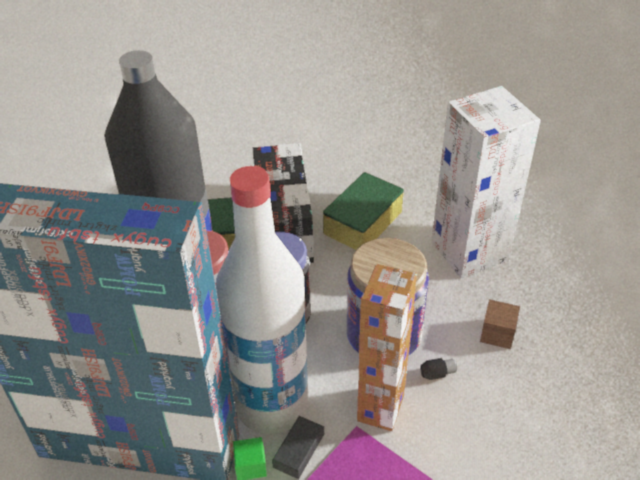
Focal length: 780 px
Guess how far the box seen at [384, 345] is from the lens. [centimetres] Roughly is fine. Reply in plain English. Measured from the camera, the box seen at [384, 345] is 69 cm away.
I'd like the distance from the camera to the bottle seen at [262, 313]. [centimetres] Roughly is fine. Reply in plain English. The bottle seen at [262, 313] has a depth from the camera of 65 cm.
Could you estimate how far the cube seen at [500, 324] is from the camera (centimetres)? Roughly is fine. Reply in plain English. The z-distance from the camera to the cube seen at [500, 324] is 83 cm.
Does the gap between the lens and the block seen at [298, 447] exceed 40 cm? yes
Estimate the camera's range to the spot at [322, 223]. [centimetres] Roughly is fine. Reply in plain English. The spot at [322, 223] appears at a camera distance of 100 cm.
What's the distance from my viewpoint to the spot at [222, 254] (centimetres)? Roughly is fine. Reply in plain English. The camera sees the spot at [222, 254] at a depth of 76 cm.
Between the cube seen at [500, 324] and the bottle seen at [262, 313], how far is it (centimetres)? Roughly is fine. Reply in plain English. The bottle seen at [262, 313] and the cube seen at [500, 324] are 30 cm apart.
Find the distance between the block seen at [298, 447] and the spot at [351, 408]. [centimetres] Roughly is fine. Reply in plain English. The segment joining the block seen at [298, 447] and the spot at [351, 408] has a length of 8 cm.
